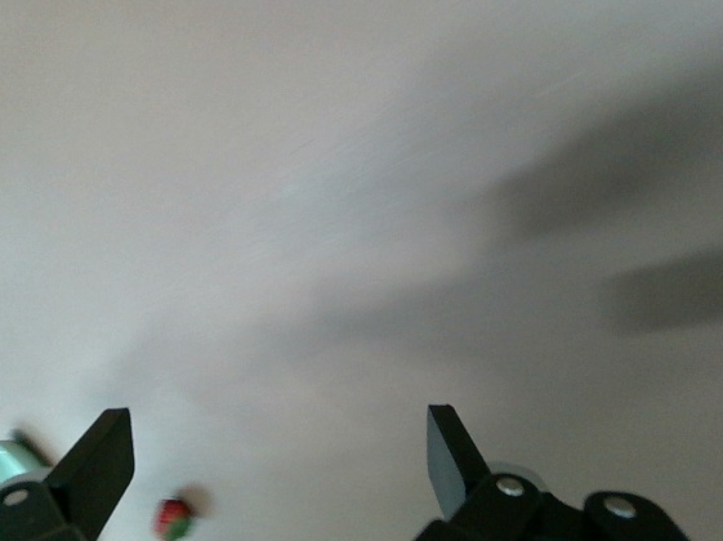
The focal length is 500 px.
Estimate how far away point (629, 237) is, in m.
0.150
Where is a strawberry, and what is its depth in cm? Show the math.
Position in the image: (172, 517)
Opposite edges: (156, 519), (193, 519)
Size in pixels = 193 − 156 = 37 px
Actual size ≈ 3.1 cm
Distance from the camera = focal length × actual size ÷ size in pixels = 500 × 3.1 ÷ 37 = 41.9 cm
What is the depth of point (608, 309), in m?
0.162
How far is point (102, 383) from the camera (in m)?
0.425
